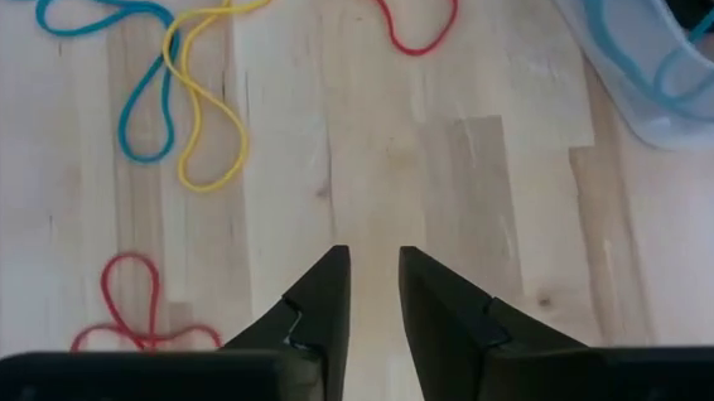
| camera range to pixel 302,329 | 64 mm. |
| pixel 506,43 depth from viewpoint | 210 mm. |
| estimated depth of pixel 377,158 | 208 mm. |
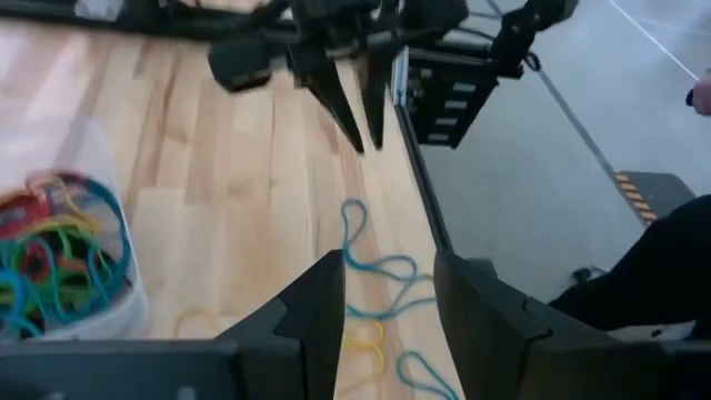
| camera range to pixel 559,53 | 2693 mm. |
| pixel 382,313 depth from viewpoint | 351 mm. |
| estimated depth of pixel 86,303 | 268 mm. |
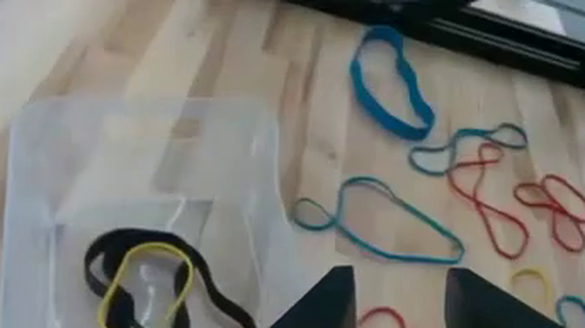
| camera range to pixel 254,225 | 373 mm. |
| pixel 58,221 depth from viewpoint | 349 mm. |
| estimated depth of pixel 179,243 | 333 mm. |
